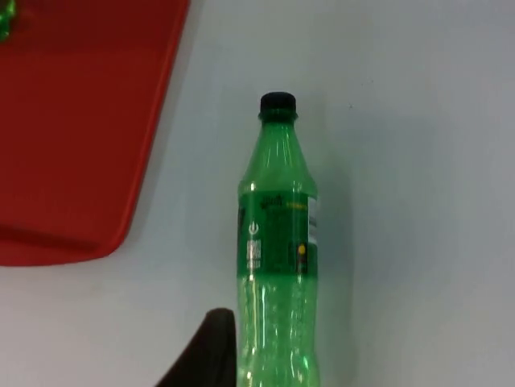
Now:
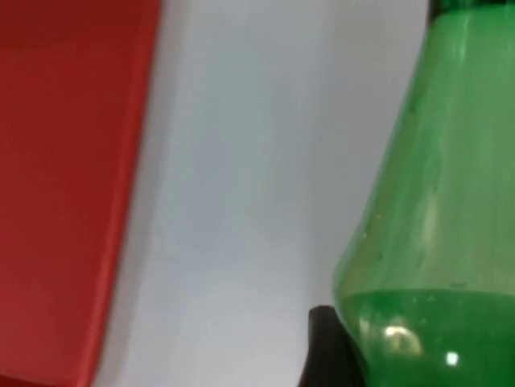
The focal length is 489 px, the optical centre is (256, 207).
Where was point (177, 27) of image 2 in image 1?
[185, 36]
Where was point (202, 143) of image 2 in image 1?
[197, 102]
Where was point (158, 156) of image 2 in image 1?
[170, 110]
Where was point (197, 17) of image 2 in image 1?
[197, 30]
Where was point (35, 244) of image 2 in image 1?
[91, 160]
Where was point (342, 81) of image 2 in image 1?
[281, 69]
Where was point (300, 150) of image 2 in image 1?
[256, 108]
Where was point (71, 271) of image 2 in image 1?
[113, 176]
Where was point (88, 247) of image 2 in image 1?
[124, 162]
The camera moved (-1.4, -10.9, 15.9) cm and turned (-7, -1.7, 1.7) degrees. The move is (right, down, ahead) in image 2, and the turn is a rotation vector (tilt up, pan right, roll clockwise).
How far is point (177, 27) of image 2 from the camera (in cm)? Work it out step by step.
In image 1: (185, 36)
Lens distortion: small
With the camera's turn undone = (185, 36) rotated by (7, 1.7, -1.7) degrees = (190, -31)
Shift in y = -31 − 27 = -58 px
Pixels from centre = -31 − 207 = -238 px
Depth = (focal length × move down − pixels from centre × move ahead) / shift = (489 × (-10.9) − (-238) × 15.9) / (-58) = (-5330.1 − (-3784.2)) / (-58) = -1545.9 / (-58) = 26.7 cm
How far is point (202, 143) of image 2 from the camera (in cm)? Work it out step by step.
In image 1: (197, 102)
Lens distortion: small
With the camera's turn undone = (197, 102) rotated by (7, 1.7, -1.7) degrees = (206, 40)
Shift in y = 40 − 143 = -103 px
Pixels from centre = 40 − 207 = -167 px
Depth = (focal length × move down − pixels from centre × move ahead) / shift = (489 × (-10.9) − (-167) × 15.9) / (-103) = (-5330.1 − (-2655.3)) / (-103) = -2674.8 / (-103) = 26.0 cm
